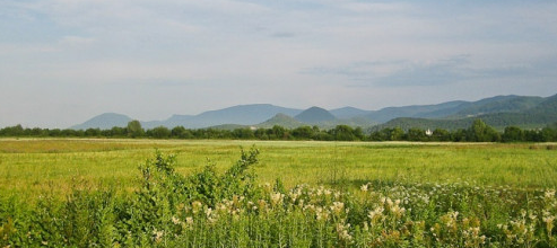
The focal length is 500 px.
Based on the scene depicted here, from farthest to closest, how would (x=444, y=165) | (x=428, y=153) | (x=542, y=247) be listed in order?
(x=428, y=153) > (x=444, y=165) > (x=542, y=247)

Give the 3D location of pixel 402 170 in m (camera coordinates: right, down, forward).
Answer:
(6.50, 2.46, 26.10)

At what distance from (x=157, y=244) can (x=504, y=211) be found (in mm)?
8409

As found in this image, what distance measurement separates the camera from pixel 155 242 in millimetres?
9104

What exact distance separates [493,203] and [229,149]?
48.6m

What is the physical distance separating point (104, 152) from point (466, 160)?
114ft

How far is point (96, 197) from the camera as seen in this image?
10.6 metres

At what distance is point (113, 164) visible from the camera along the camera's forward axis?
3477 cm

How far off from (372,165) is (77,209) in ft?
77.5

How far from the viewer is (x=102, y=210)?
9669mm

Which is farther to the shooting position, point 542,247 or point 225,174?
point 225,174

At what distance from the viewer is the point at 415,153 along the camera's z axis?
47.3m

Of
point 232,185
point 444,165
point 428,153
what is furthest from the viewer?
point 428,153

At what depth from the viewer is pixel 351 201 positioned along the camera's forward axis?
1169cm

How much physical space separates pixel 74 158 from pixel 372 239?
3675cm

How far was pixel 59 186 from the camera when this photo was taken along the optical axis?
65.4 ft

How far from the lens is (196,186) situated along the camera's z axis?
467 inches

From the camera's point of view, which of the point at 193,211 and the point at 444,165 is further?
the point at 444,165

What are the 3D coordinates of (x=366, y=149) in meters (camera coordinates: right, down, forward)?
(10.41, 3.01, 58.94)

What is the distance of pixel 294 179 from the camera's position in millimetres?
21097

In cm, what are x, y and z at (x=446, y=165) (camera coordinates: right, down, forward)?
(1062, 261, 3150)

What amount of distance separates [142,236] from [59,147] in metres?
56.4

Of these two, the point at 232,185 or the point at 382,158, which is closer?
the point at 232,185
